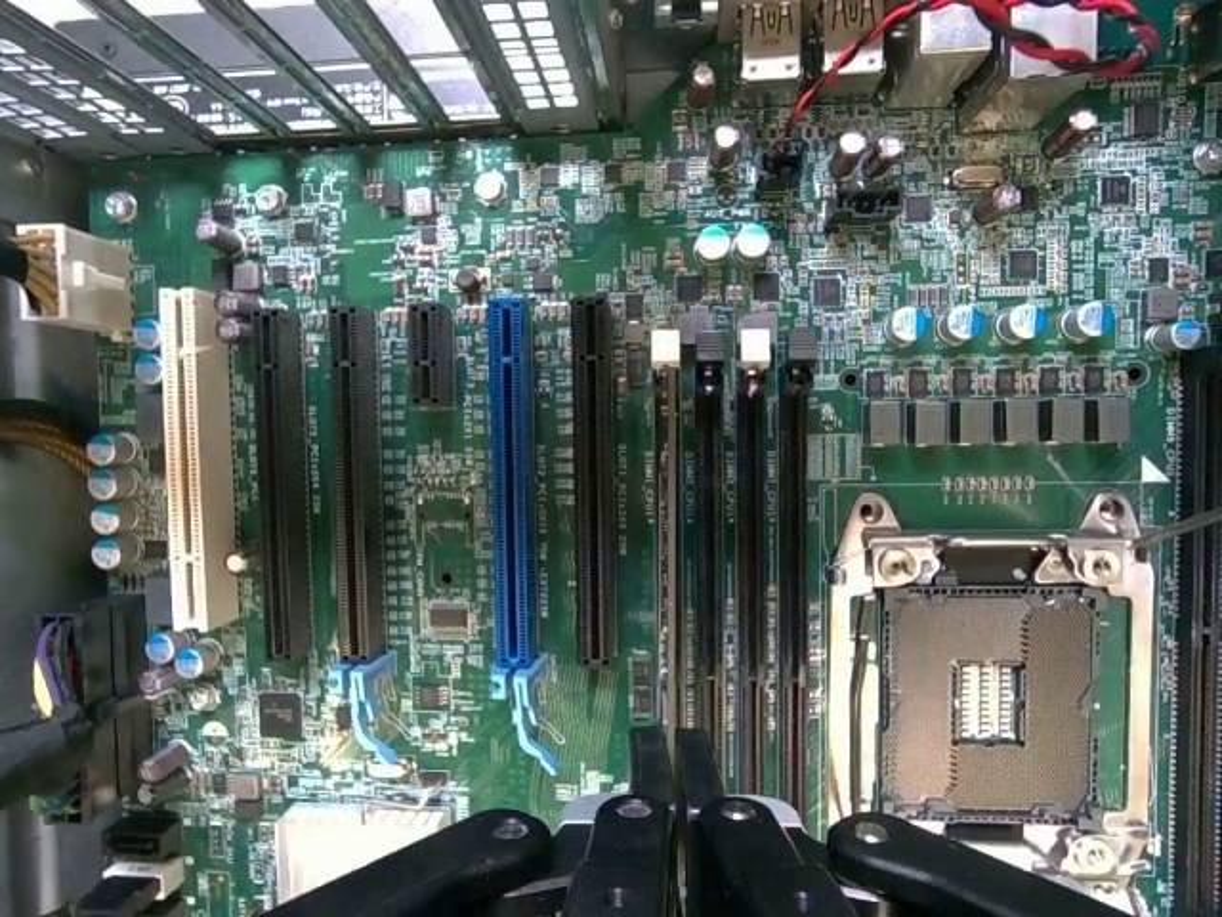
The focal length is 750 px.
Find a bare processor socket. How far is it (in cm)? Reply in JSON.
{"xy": [986, 696], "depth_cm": 18.4}
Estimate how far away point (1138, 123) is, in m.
0.17
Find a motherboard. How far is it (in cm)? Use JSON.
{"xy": [457, 554], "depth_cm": 19.7}
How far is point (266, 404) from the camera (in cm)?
18.8
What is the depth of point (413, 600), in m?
0.20
